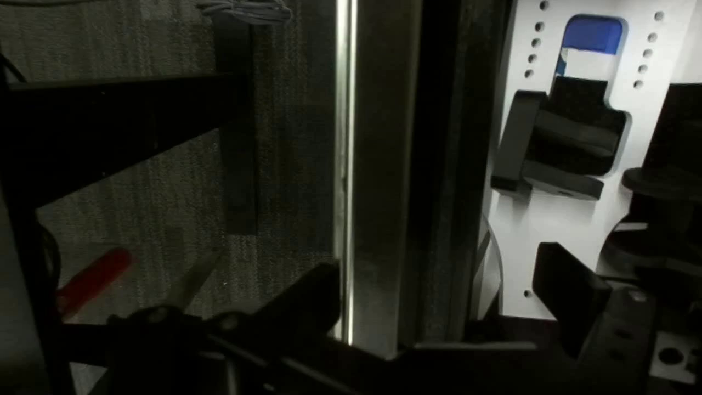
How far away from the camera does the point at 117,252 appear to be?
34.3 centimetres

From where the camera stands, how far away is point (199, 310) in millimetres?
103

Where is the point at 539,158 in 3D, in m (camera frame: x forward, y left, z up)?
(0.172, -0.080, 0.018)

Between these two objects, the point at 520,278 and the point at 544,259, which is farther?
the point at 520,278

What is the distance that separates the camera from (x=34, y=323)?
0.575 feet

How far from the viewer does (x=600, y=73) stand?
162 mm

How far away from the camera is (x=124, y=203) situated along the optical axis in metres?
0.92

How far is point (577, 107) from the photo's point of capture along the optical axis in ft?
0.55

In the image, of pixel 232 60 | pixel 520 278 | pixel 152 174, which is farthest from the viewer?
pixel 152 174

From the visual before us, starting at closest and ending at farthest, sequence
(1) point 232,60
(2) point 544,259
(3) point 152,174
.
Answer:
(2) point 544,259
(1) point 232,60
(3) point 152,174

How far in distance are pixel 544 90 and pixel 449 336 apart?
10.8 centimetres

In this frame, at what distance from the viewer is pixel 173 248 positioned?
95.9 centimetres

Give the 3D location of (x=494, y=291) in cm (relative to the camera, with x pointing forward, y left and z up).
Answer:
(18.4, -6.5, -4.1)

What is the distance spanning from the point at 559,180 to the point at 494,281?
0.170 feet

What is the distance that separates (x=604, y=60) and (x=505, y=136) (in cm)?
4.8

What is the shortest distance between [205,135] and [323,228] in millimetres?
332

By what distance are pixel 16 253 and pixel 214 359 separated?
131 mm

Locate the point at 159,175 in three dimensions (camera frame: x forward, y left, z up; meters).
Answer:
(0.896, 0.430, 0.054)

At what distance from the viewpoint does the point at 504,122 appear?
169 millimetres

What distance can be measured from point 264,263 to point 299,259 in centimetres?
8.7

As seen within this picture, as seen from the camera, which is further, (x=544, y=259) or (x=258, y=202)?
(x=258, y=202)

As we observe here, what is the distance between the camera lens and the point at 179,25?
2.642 feet

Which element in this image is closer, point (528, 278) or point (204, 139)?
point (528, 278)
